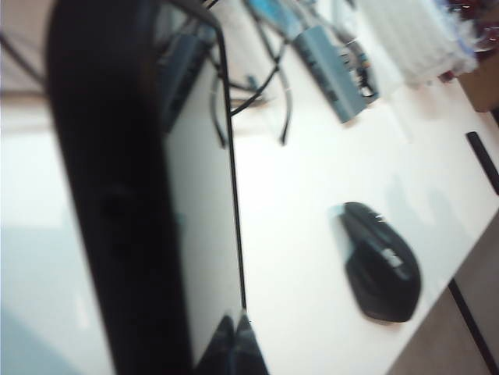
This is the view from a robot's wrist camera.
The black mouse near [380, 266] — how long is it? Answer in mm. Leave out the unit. 100
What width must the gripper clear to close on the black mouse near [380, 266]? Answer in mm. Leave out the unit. 64
